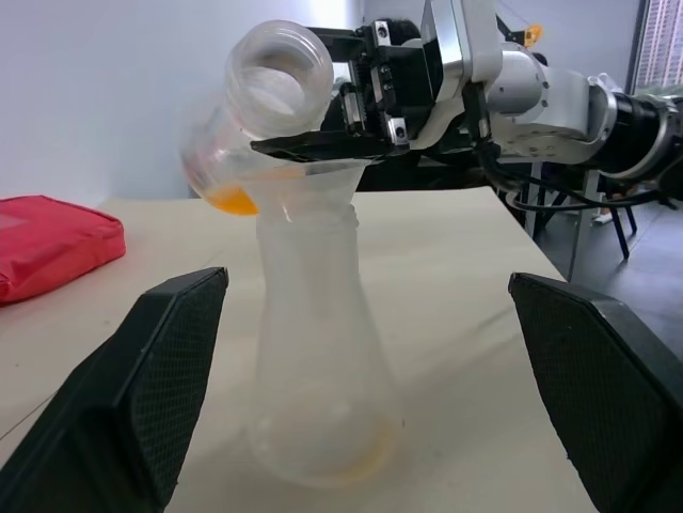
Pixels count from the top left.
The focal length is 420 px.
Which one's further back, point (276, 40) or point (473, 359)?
point (473, 359)
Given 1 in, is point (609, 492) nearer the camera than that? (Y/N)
N
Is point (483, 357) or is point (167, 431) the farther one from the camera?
point (483, 357)
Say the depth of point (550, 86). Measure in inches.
roughly 10.3 in
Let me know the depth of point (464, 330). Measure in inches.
roughly 12.9 in
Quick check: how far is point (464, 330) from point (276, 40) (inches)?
roughly 9.7 in
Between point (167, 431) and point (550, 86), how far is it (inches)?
roughly 11.4 in
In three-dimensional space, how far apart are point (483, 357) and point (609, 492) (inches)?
roughly 9.4 in
